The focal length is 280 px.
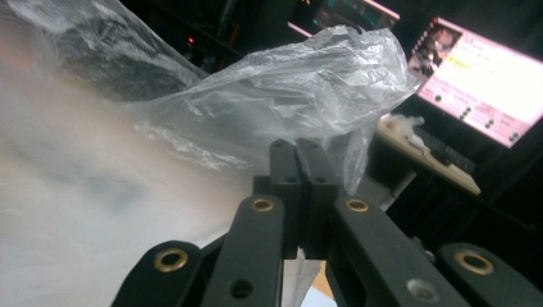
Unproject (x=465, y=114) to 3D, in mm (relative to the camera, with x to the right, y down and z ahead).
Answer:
(880, -176, 1250)

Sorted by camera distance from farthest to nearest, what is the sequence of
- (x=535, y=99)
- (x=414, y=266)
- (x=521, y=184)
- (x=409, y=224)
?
1. (x=409, y=224)
2. (x=535, y=99)
3. (x=521, y=184)
4. (x=414, y=266)

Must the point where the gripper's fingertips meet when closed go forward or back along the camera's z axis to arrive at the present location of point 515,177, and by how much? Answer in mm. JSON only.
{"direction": "forward", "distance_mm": 801}

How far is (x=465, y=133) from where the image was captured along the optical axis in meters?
1.298

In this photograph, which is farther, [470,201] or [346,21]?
[346,21]

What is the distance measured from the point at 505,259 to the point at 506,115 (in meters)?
0.605

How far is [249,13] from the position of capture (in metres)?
1.897

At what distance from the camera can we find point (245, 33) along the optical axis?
6.416ft

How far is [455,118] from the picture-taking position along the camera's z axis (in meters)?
1.282

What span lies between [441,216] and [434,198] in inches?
5.41

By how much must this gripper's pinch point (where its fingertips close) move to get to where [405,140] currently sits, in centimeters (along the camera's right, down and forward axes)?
(54.7, -6.2, 103.7)

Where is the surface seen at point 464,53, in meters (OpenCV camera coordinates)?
(0.859, -0.446, 1.227)

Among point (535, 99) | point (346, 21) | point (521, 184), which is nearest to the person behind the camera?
point (521, 184)

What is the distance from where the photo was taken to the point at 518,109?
114.7cm

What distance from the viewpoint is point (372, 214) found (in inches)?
2.71

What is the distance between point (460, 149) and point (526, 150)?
23.6cm

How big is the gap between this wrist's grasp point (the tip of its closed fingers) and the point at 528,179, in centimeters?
112.9

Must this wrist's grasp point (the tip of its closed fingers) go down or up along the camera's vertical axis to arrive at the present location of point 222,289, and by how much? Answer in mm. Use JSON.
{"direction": "down", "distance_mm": 17}

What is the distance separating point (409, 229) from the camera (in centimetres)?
193.9

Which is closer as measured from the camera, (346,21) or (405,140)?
(405,140)

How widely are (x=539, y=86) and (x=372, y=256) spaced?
1.515m

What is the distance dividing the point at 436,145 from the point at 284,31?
114.6 cm

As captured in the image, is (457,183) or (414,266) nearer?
(414,266)

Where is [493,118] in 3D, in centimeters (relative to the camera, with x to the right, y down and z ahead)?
(96.4, -15.2, 119.5)

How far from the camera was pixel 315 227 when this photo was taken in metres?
0.079

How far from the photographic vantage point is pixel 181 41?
149.2 cm

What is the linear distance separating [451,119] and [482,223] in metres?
0.553
